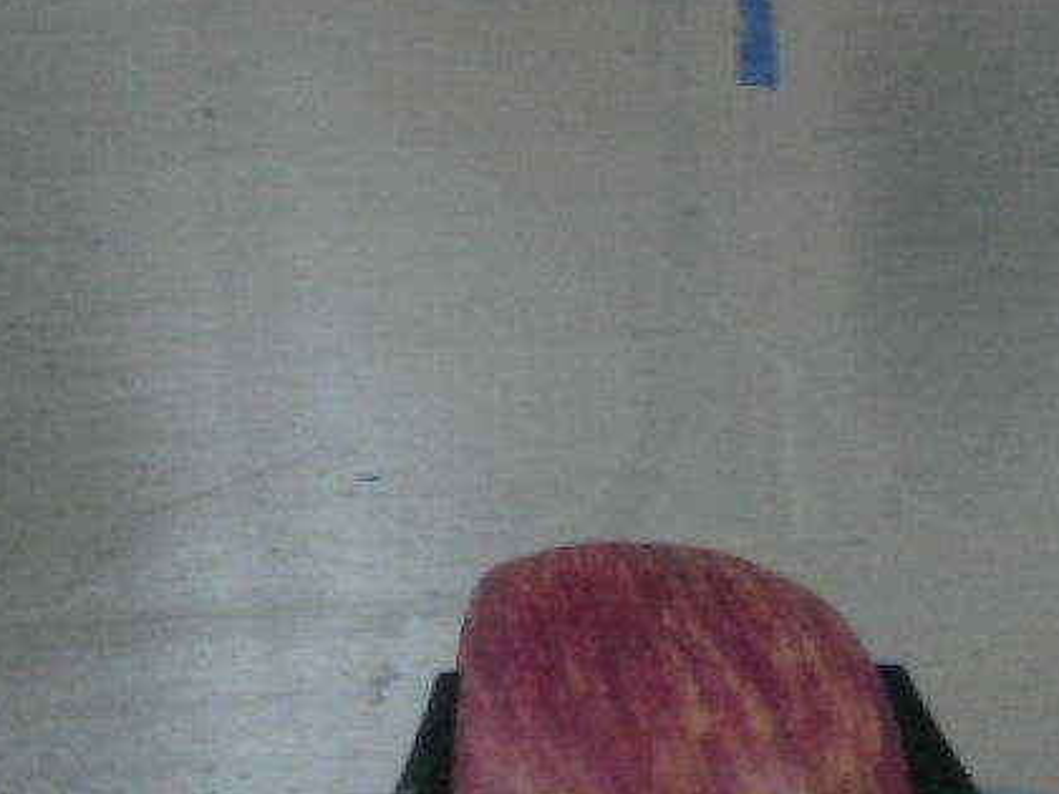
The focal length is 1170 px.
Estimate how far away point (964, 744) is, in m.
0.336
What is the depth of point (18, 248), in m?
0.326
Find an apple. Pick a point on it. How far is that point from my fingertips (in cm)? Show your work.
Where the fingertips would meet: pixel (669, 742), depth ≈ 16.0 cm
Apple: pixel (679, 752), depth ≈ 11.0 cm
Forward = object depth − fingertip depth = 11.0 − 16.0 = -5.0 cm
Right of the fingertips ≈ -0.2 cm
Down from the fingertips ≈ -1.8 cm
Total distance = √(forward² + right² + down²) = √((-5.0)² + (-0.2)² + (-1.8)²) = 5.3 cm
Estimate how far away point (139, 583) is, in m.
0.335
